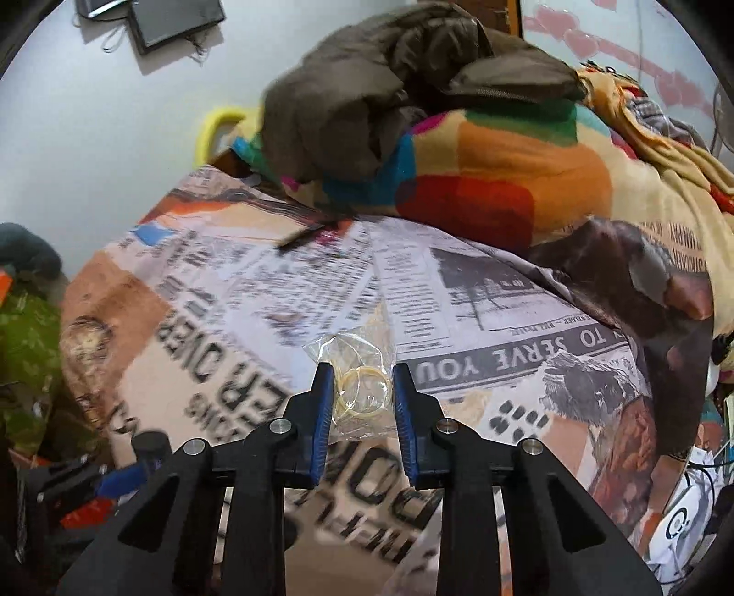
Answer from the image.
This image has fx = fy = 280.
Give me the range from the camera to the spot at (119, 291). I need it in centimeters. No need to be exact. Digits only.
31
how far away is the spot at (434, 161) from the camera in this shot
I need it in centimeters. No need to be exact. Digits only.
29
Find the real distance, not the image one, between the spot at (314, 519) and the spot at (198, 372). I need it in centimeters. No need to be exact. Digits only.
16
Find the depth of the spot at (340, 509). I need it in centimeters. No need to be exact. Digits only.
15
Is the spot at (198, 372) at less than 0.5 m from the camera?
Yes
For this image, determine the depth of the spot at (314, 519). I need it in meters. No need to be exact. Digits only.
0.14
